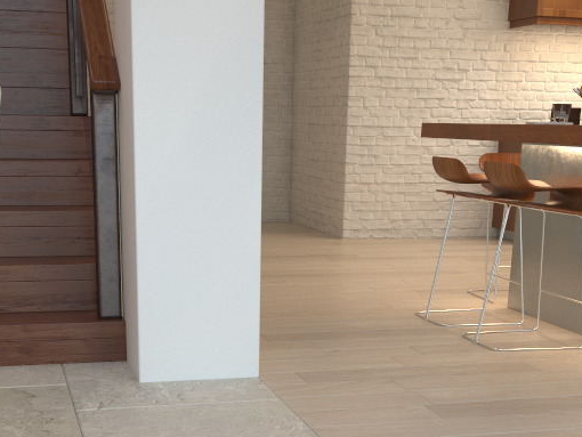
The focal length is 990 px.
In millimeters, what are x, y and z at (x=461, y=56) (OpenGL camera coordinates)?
(1356, 1250, -8417)

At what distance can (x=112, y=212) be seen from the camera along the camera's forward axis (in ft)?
12.7

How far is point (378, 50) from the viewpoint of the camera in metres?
8.22

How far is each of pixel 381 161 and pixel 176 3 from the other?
4974 mm

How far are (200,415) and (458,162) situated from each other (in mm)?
2057

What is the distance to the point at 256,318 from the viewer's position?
3646mm

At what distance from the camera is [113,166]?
12.7 ft

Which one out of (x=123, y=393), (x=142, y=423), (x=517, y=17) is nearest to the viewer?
(x=142, y=423)

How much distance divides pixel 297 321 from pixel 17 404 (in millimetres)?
1811

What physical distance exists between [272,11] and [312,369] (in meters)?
6.21

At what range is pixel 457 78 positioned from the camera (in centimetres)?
843

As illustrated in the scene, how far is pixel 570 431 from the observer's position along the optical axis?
3.06 m

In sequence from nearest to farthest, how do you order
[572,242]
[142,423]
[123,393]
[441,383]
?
1. [142,423]
2. [123,393]
3. [441,383]
4. [572,242]

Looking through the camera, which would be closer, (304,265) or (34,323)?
(34,323)

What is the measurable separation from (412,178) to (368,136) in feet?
1.70

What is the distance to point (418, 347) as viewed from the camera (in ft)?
13.9

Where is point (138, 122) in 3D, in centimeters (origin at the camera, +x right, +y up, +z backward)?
(-51, 31, -347)

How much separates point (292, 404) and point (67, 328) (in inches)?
40.1

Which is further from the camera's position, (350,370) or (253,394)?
(350,370)

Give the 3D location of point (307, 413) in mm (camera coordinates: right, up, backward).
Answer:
(55, -629, -3200)

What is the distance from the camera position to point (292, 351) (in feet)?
13.5

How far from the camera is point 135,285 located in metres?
3.56

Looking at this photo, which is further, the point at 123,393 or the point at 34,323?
the point at 34,323
